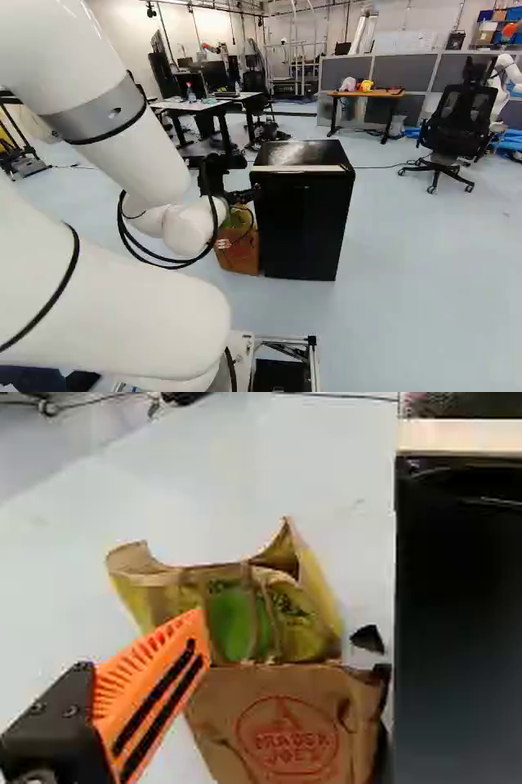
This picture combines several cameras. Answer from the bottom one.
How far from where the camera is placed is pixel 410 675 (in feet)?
1.58

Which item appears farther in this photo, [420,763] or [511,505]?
[420,763]

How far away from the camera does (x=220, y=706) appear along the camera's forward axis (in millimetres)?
832

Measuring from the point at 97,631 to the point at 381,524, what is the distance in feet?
2.64

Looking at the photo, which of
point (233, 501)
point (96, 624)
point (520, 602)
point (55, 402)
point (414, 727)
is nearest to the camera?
point (520, 602)

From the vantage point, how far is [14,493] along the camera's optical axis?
180.6cm

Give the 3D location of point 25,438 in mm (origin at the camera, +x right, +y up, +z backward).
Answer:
(-920, 620, -2086)

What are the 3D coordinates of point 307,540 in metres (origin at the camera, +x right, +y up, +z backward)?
(0.138, 0.143, -1.396)

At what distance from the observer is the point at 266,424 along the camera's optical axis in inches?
74.14

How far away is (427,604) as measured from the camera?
0.39 metres

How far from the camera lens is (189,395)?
2074mm

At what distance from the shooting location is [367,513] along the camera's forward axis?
4.646ft

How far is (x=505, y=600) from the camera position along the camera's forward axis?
366mm

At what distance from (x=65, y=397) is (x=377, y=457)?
154.0 centimetres

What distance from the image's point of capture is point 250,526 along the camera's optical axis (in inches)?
58.23

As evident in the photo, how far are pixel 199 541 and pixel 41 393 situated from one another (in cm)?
123.3

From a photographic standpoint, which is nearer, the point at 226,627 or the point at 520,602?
the point at 520,602

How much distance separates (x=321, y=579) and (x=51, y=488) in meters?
1.17

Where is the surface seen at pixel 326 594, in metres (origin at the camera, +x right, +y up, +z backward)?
(0.150, -0.015, -1.068)

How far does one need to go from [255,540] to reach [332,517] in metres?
0.25

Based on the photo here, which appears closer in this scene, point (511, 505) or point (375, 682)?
point (511, 505)

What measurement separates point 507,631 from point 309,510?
1118mm

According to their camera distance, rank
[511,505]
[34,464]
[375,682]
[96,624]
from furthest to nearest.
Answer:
[34,464] > [96,624] > [375,682] > [511,505]
